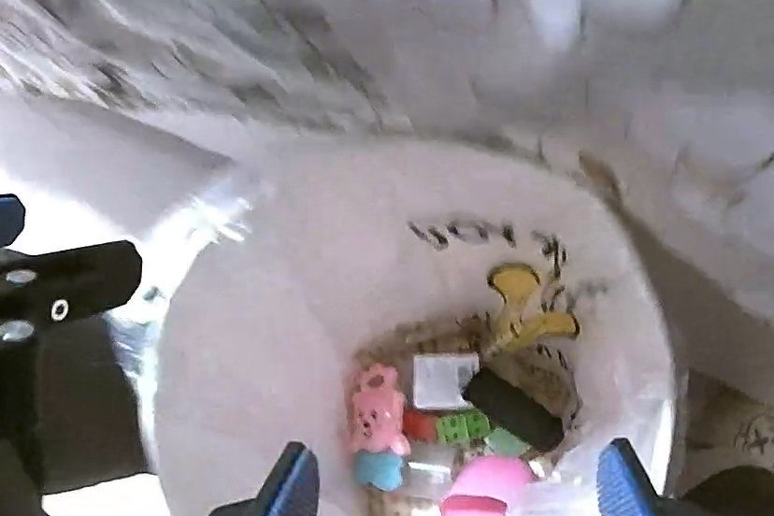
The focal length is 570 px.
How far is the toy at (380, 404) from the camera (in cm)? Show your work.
Actual span ≈ 7.0 cm
Edge pixels: (379, 451), (381, 365)
Span in pixels = √((381 − 379)² + (451 − 365)²) = 86 px
Distance from the camera = focal length × actual span / span in pixels = 570 × 7.0 / 86 = 46.4 cm
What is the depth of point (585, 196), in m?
0.24
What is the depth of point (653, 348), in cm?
22.4
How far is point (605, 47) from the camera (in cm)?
8.1
